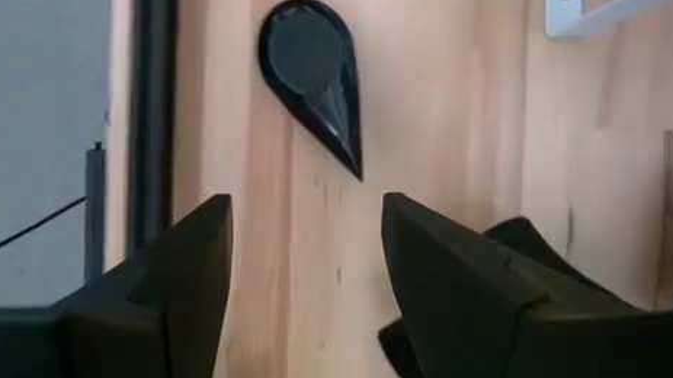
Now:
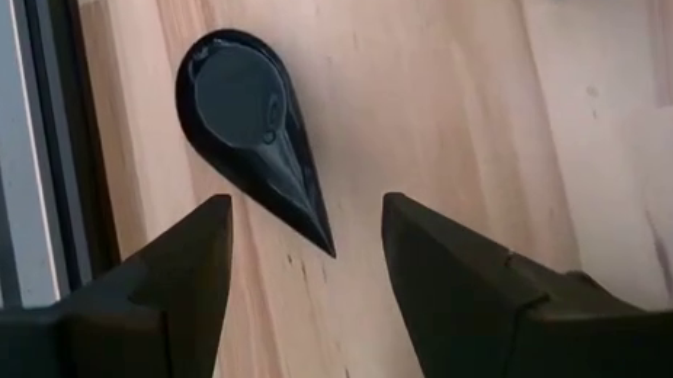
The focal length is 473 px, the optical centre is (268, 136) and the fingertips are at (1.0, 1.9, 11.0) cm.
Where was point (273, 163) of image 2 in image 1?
[328, 107]
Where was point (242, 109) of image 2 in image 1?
[310, 62]
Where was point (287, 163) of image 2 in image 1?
[335, 110]
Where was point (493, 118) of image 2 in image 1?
[488, 113]
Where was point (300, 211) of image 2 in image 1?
[340, 146]
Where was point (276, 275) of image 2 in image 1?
[303, 187]
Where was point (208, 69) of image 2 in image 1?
[288, 26]
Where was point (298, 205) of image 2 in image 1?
[340, 141]
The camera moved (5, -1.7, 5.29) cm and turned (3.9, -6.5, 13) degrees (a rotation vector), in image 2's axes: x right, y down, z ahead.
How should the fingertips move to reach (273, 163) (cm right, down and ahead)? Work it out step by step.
Same point in image 1: (328, 107)
Lens distortion: small
Without the rotation = (328, 107) rotated by (-3.9, 6.5, -13) degrees = (378, 120)
Parallax in x = 378 - 273 = 105 px
Pixels from centre = 378 - 268 = 110 px
Depth = (focal length * move right - pixels from centre * move ahead) / parallax = (473 * 5 - 110 * 5.29) / 105 = (2365 - 581.9) / 105 = 1783.1 / 105 = 17.0 cm
Right of the camera = (x - centre x) * depth / focal length = (273 - 268) * 17.0 / 473 = 0.2 cm
Down from the camera = (y - centre y) * depth / focal length = (163 - 136) * 17.0 / 473 = 1.0 cm
Offset = (right, down, depth) - fingertips = (0.2, 1.0, 17.0) - (1.0, 1.9, 11.0) = (-0.8, -0.9, 6.0) cm
Between the fingers? no
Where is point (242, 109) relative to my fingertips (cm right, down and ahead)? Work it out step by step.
Same point in image 1: (310, 62)
Lens distortion: small
Without the rotation = (310, 62) rotated by (-3.9, 6.5, -13) degrees = (349, 80)
Parallax in x = 349 - 242 = 107 px
Pixels from centre = 349 - 268 = 81 px
Depth = (focal length * move right - pixels from centre * move ahead) / parallax = (473 * 5 - 81 * 5.29) / 107 = (2365 - 428.49) / 107 = 1936.51 / 107 = 18.1 cm
Right of the camera = (x - centre x) * depth / focal length = (242 - 268) * 18.1 / 473 = -1.0 cm
Down from the camera = (y - centre y) * depth / focal length = (109 - 136) * 18.1 / 473 = -1.0 cm
Offset = (right, down, depth) - fingertips = (-1.0, -1.0, 18.1) - (1.0, 1.9, 11.0) = (-2.0, -2.9, 7.1) cm
Between the fingers? no
